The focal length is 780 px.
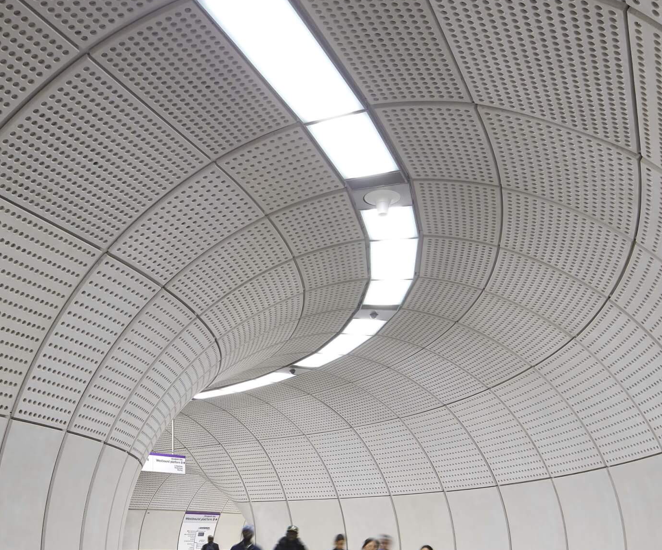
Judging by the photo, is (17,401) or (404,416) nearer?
(17,401)

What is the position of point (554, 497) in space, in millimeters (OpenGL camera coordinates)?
(4321, -4293, -15054)

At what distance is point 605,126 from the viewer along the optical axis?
21.4ft

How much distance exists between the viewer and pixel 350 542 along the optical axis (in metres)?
21.5

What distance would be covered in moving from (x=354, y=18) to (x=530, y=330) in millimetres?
7532

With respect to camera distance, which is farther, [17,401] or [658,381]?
[658,381]

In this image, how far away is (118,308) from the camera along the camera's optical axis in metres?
8.66

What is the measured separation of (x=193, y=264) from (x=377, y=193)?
2.25m

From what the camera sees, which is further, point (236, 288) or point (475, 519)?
point (475, 519)

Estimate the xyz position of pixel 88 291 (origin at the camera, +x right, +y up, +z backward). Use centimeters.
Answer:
(-251, -17, -803)

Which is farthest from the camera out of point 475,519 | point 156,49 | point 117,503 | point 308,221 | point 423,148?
point 475,519

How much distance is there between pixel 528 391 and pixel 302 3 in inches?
404

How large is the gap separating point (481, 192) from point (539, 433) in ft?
25.4

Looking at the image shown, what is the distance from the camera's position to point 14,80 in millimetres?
5661

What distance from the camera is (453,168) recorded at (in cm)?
811

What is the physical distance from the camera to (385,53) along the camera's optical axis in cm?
627

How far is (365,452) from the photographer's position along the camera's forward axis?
20137mm

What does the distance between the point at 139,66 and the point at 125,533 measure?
2472 centimetres

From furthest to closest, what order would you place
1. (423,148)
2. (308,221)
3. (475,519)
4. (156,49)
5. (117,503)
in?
(475,519) > (117,503) > (308,221) > (423,148) > (156,49)

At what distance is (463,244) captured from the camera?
10.1 metres

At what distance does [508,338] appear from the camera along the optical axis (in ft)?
42.4

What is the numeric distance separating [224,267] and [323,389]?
942 centimetres

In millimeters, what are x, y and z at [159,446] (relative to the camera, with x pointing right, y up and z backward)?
(-5435, -5426, -24295)
